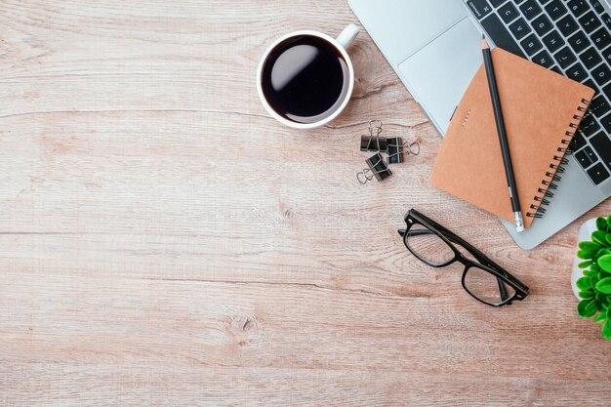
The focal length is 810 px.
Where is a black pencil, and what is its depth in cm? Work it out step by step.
Pixel: (503, 137)
Edge pixels: (483, 37), (520, 230)
Size in pixels = sqrt((520 - 483)^2 + (230 - 37)^2) = 197 px
Physical size: about 18.4 cm
Distance from the camera = focal length * physical size / size in pixels = 810 * 18.4 / 197 = 75.7 cm
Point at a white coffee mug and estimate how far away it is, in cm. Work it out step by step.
Pixel: (340, 49)
Edge pixels: (271, 116), (357, 27)
Size in pixels = sqrt((357 - 271)^2 + (116 - 27)^2) = 124 px
Physical size: about 11.6 cm
Distance from the camera = focal length * physical size / size in pixels = 810 * 11.6 / 124 = 75.8 cm
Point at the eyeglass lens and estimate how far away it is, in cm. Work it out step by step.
Pixel: (428, 245)
Edge pixels: (408, 232), (450, 260)
Size in pixels = sqrt((450 - 408)^2 + (260 - 232)^2) = 50 px
Physical size: about 5.0 cm
Distance from the camera = focal length * physical size / size in pixels = 810 * 5.0 / 50 = 81.0 cm
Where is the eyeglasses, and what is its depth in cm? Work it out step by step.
Pixel: (448, 254)
Edge pixels: (405, 223), (520, 300)
Size in pixels = sqrt((520 - 405)^2 + (300 - 223)^2) = 138 px
Physical size: about 13.8 cm
Distance from the camera = focal length * physical size / size in pixels = 810 * 13.8 / 138 = 81.0 cm
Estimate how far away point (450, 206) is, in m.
0.795
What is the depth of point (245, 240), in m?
0.806
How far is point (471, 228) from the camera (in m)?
0.795
